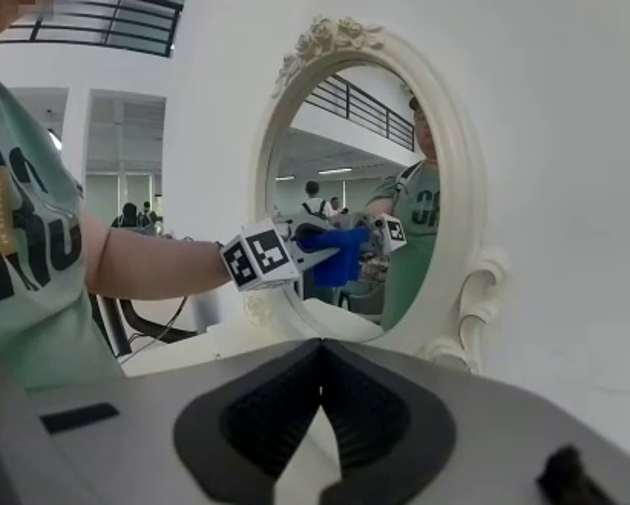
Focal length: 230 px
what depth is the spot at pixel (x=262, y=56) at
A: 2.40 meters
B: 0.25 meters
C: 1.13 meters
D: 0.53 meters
D: 0.53 meters
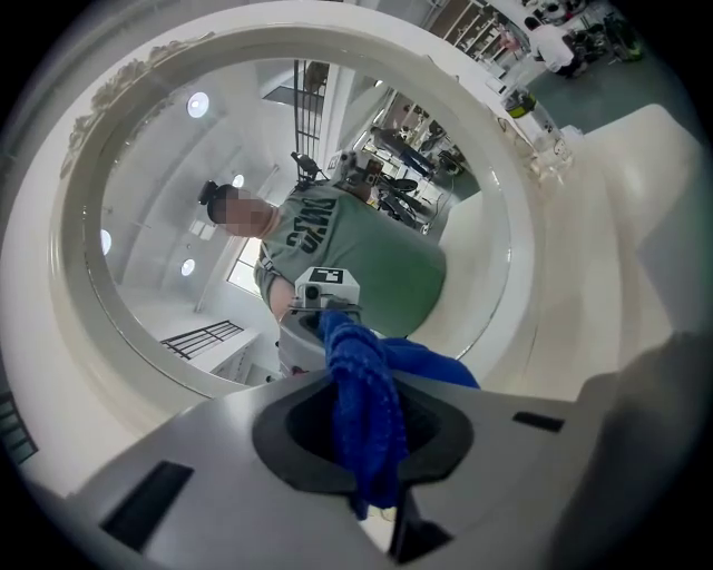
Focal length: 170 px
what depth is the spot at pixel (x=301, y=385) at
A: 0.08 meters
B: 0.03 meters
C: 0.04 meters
A: 0.08 meters
